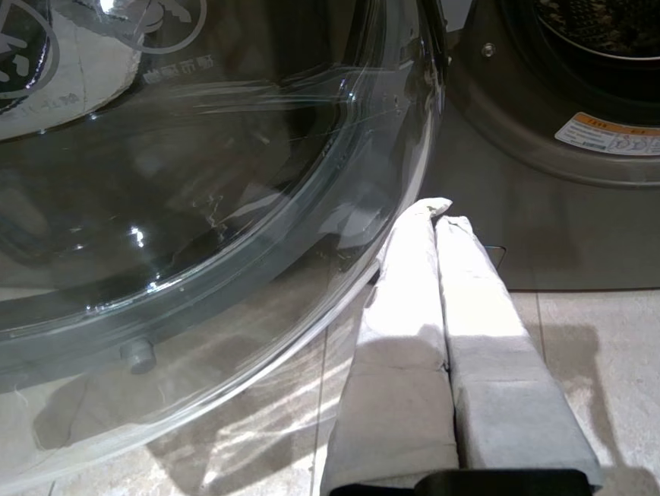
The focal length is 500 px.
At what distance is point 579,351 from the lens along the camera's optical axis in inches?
28.18

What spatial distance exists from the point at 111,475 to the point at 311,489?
0.877ft

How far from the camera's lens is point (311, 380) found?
0.727 meters

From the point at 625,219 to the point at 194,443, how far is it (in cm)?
64.0

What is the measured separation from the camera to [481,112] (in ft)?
1.548

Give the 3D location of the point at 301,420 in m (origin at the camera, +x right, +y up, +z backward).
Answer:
(-0.038, -0.243, -0.699)

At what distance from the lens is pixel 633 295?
0.753 metres

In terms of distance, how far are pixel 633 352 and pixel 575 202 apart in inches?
12.54

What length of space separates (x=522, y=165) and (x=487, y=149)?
0.157 feet

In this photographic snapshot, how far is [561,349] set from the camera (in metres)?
0.719

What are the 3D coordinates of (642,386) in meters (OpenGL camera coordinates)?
(0.467, -0.206, -0.681)

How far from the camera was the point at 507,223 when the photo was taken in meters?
0.599

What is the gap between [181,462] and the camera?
68.2 centimetres

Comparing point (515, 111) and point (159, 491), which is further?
point (159, 491)

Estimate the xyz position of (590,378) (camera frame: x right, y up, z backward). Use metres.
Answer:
(0.389, -0.195, -0.693)

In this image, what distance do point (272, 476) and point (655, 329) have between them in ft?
2.038

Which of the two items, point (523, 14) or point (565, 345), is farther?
point (565, 345)

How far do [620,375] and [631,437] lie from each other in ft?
0.294

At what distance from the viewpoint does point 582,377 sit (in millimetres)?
695

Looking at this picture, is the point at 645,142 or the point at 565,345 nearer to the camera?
the point at 645,142

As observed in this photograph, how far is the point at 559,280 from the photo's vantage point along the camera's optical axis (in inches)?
28.26
